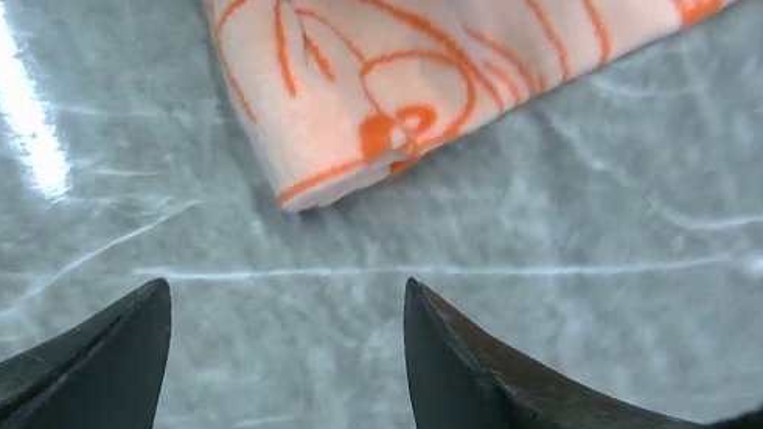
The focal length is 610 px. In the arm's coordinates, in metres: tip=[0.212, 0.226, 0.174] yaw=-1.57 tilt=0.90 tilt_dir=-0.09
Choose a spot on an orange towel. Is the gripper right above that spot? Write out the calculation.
Orange towel: pixel (423, 14)
Going straight down, the gripper lands at: (265, 262)
Error right in the picture ≈ 0.072 m
Error up in the picture ≈ 0.116 m
Picture right, in the arm's axes = (cos(yaw), sin(yaw)) = (cos(-1.57), sin(-1.57)) = (0.001, -1.000)
Picture up, in the arm's axes = (-sin(yaw), cos(yaw)) = (1.000, 0.001)
Move = error right × picture right + error up × picture up = 0.072 × (0.001, -1.000) + 0.116 × (1.000, 0.001) = (0.116, -0.072) m
Goal = tip + move = (0.212, 0.226) + (0.116, -0.072) = (0.328, 0.154) m
Length of the move = √(0.116² + (-0.072)²) = 0.137 m
Lined up (within 0.02 m)? 0.137 ≥ 0.02, so no
